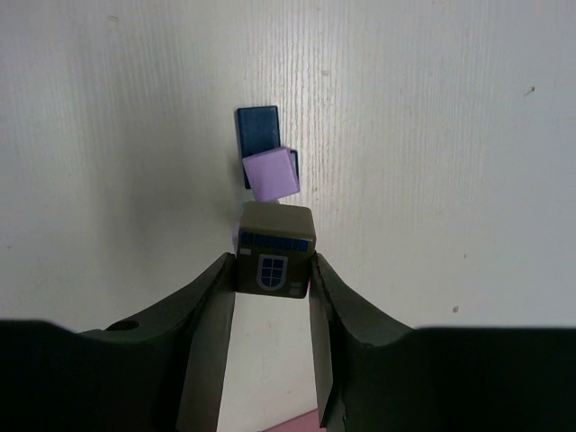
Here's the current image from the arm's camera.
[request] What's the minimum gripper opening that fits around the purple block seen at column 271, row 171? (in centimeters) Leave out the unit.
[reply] 3
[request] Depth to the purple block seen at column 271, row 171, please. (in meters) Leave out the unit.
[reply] 0.22
